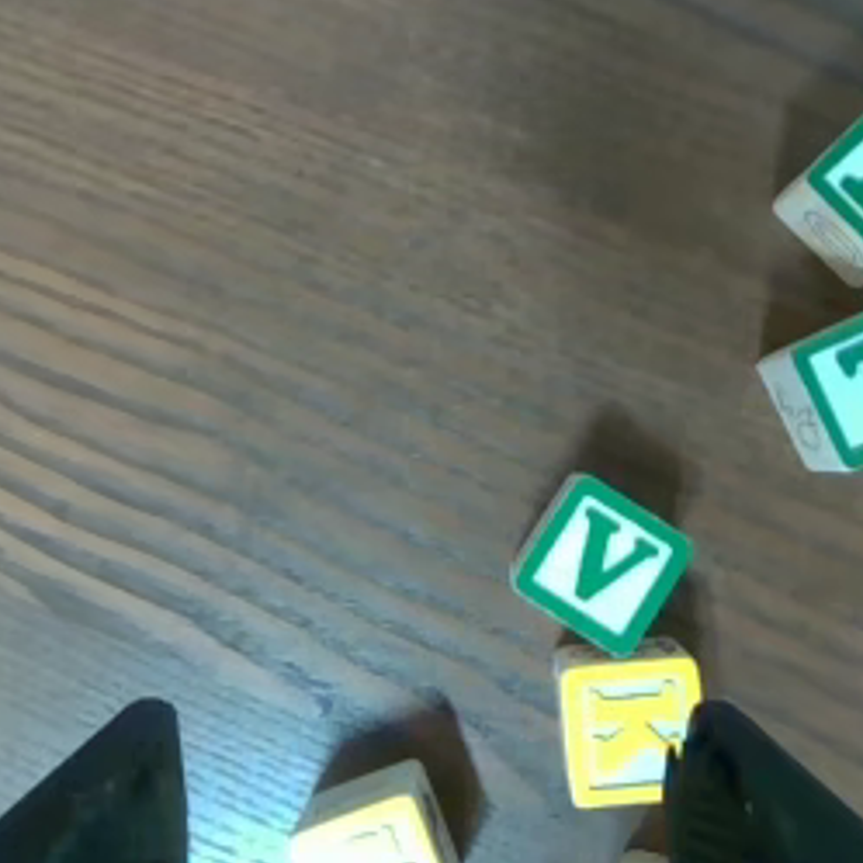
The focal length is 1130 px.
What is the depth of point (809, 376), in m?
0.249
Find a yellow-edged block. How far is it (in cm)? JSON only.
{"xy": [629, 698], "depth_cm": 24.5}
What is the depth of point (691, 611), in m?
0.275
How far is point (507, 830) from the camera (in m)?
0.273
